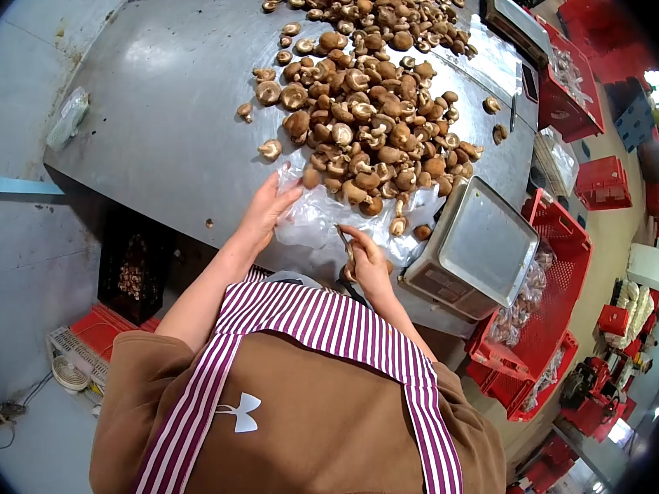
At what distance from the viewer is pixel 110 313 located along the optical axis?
1.055 metres

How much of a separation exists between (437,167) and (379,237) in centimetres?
23.3

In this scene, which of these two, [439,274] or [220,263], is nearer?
[220,263]

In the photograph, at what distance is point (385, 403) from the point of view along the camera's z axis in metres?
0.209

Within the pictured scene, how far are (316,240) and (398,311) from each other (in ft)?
0.739

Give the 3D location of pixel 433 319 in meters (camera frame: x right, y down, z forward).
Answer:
(0.309, 0.211, 0.679)

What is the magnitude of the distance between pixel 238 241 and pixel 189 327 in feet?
0.517

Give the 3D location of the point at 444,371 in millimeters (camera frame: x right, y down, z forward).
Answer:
(201, 214, 365)

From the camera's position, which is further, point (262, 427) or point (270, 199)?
point (270, 199)

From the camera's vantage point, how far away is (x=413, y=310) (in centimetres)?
67.1

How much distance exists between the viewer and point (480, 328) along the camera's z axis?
71.1 cm

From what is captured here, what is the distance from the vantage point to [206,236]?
0.579m

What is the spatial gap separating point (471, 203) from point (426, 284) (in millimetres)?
237

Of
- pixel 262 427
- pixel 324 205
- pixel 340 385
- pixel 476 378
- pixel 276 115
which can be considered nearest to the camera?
pixel 262 427

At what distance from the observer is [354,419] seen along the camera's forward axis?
18.6 centimetres

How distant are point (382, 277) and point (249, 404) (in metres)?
0.304

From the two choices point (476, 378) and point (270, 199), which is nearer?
point (270, 199)

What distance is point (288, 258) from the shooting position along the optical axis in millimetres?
649

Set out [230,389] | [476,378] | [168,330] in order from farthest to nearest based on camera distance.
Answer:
[476,378], [168,330], [230,389]

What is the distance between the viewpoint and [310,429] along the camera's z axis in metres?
0.169

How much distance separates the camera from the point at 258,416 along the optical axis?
16.9 cm

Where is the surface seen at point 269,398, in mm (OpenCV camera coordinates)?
(-51, 133, 188)

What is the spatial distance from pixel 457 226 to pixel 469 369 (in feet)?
5.025
